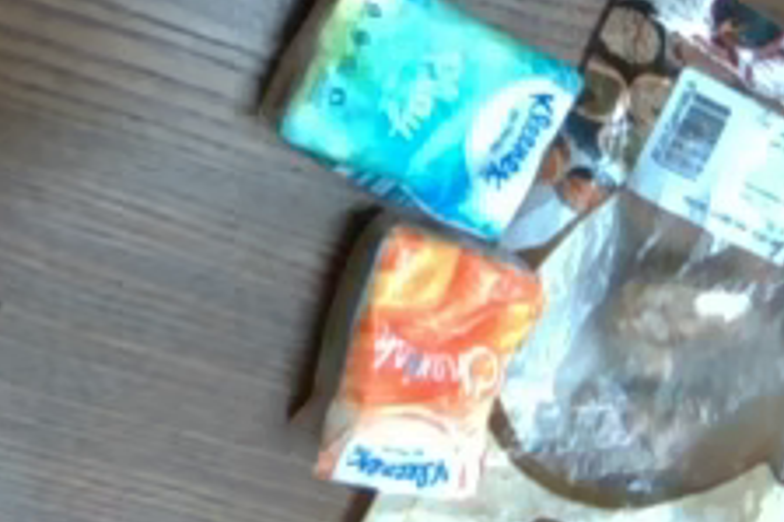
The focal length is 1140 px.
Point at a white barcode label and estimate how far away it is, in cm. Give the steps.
Position in the image: (736, 166)
Edges: (706, 228), (766, 109)
Size in the image = sqrt((766 - 706)^2 + (228 - 109)^2) = 133 px
Real size: about 3.8 cm
Distance from the camera = focal length * real size / size in the image = 1140 * 3.8 / 133 = 32.6 cm
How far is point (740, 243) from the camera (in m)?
0.326
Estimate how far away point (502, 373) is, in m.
0.328
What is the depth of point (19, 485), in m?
0.336
